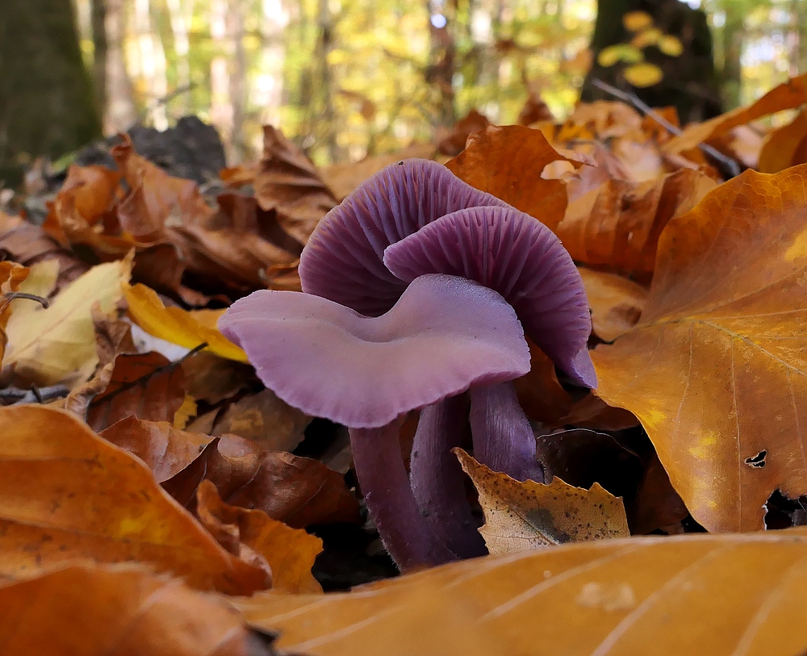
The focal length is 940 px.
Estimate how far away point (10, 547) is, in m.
0.118
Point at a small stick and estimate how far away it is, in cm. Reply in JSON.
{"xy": [667, 126], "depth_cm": 29.4}
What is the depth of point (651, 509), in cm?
14.1
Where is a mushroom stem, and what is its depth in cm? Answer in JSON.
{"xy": [444, 476], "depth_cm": 14.5}
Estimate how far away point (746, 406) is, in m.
0.138
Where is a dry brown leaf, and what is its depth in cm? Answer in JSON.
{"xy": [269, 485], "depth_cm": 14.8}
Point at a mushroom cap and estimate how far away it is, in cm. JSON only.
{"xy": [378, 348], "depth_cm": 12.3}
